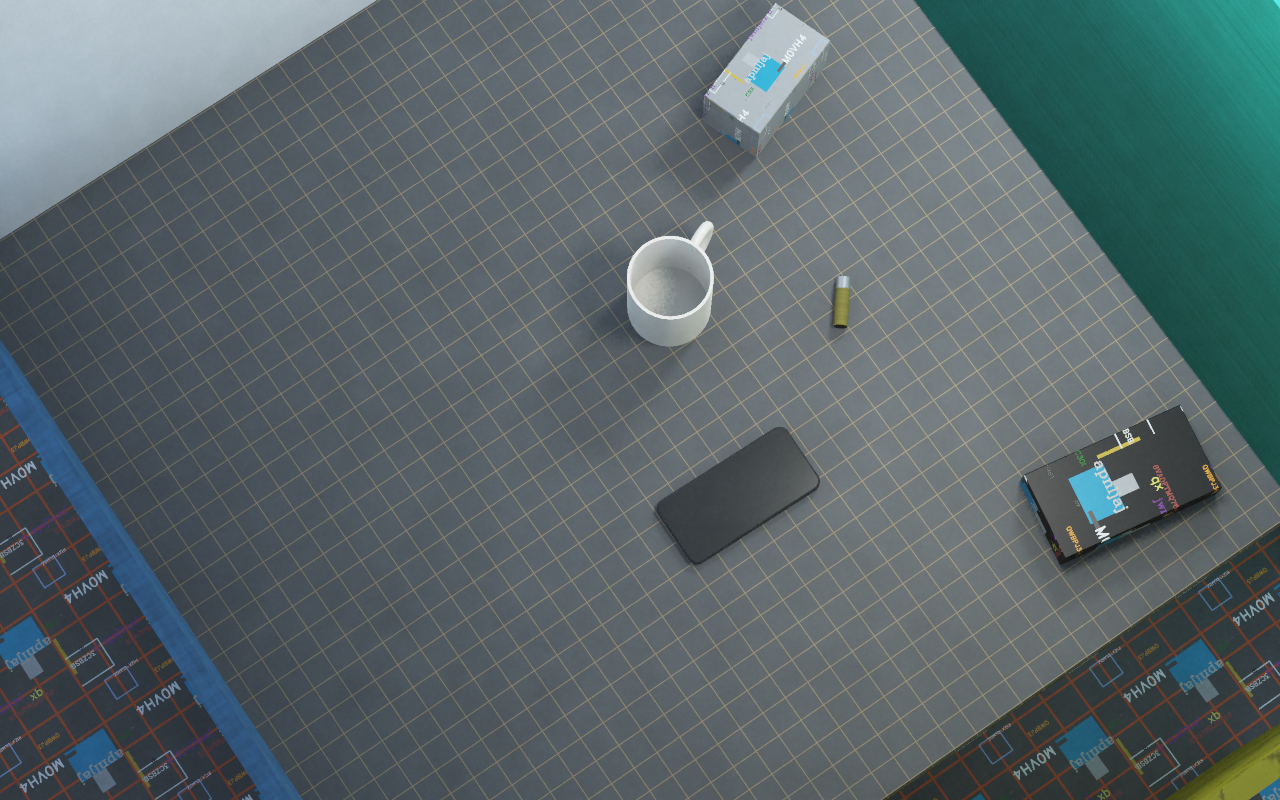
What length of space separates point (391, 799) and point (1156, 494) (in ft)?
2.56

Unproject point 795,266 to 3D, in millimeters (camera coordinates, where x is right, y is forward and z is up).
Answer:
(153, 2908, 131)

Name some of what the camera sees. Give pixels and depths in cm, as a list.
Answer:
- battery (842,302): 288.5 cm

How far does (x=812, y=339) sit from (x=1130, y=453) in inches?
12.84

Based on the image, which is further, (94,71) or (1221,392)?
(1221,392)

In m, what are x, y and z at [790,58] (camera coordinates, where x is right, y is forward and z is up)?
(0.147, 2.880, 0.333)

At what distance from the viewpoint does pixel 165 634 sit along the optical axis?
2.60 m

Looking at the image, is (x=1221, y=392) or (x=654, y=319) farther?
(x=1221, y=392)

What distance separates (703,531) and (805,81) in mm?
456

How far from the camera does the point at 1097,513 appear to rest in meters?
2.81

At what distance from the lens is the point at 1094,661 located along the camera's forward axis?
145.57 inches

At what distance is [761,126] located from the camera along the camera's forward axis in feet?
9.39

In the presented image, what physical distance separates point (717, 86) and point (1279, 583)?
4.069 feet

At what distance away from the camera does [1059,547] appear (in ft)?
9.21

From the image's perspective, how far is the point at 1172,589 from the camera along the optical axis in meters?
2.83

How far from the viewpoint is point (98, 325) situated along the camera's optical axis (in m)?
2.89

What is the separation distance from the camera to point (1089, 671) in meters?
3.69

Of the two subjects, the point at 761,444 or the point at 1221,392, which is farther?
the point at 1221,392
